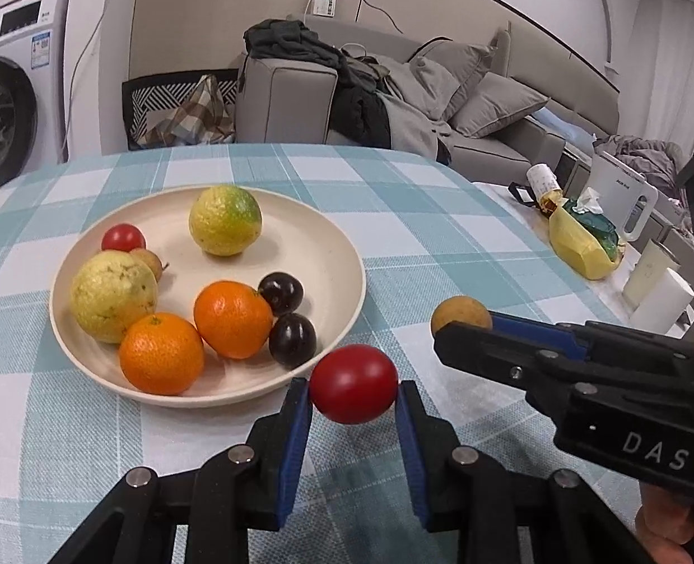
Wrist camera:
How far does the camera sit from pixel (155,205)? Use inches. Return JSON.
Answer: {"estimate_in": 9.4}
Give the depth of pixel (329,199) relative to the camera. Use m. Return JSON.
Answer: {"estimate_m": 0.340}
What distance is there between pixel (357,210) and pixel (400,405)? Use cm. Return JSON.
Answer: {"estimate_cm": 25.0}
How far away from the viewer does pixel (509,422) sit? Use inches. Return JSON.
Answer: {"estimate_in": 6.7}
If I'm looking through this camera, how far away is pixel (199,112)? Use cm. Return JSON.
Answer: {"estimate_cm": 127.0}
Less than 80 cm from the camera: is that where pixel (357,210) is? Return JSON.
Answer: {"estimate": true}
